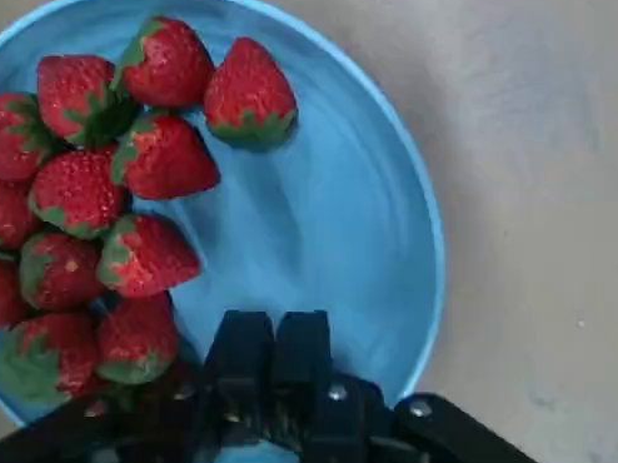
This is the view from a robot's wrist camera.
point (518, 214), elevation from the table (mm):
0
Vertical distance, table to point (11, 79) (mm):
17
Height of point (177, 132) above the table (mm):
24
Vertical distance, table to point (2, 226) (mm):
29
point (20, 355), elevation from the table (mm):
52
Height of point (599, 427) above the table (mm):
0
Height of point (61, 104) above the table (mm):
31
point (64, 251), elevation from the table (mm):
27
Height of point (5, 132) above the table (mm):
31
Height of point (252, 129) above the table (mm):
29
